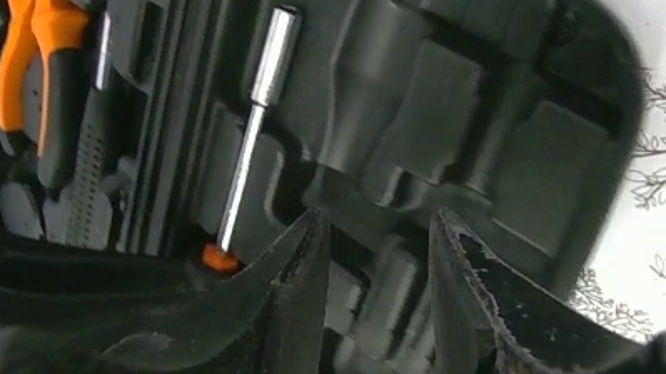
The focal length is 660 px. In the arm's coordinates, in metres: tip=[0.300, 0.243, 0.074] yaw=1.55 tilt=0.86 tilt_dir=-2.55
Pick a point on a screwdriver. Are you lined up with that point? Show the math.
Screwdriver: at (284, 24)
Where the gripper would land if lowered vertically: (471, 177)
Gap right in the picture ≈ -0.063 m
Gap up in the picture ≈ 0.043 m
Picture right, in the arm's axes = (cos(yaw), sin(yaw)) = (cos(1.55), sin(1.55)) = (0.021, 1.000)
Picture up, in the arm's axes = (-sin(yaw), cos(yaw)) = (-1.000, 0.021)
Move = gap right × picture right + gap up × picture up = -0.063 × (0.021, 1.000) + 0.043 × (-1.000, 0.021) = (-0.044, -0.062) m
Goal = tip + move = (0.300, 0.243) + (-0.044, -0.062) = (0.256, 0.181) m
Length of the move = √((-0.044)² + (-0.062)²) = 0.076 m
Lined up (within 0.02 m)? 0.076 ≥ 0.02, so no
